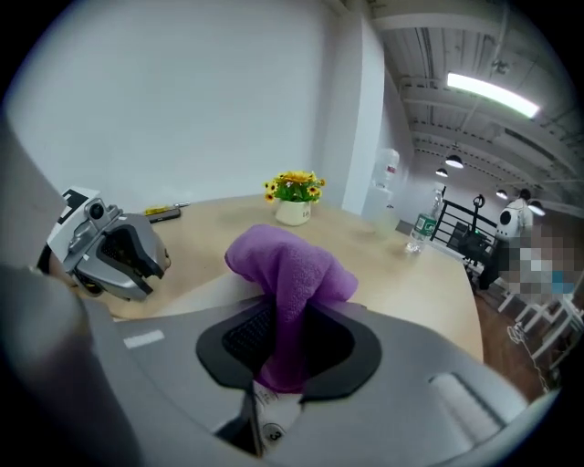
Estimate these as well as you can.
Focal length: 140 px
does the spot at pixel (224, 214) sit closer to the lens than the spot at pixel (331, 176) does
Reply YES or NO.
YES
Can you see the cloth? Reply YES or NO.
YES
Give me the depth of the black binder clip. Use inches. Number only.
Not visible
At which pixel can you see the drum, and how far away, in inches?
Not in frame
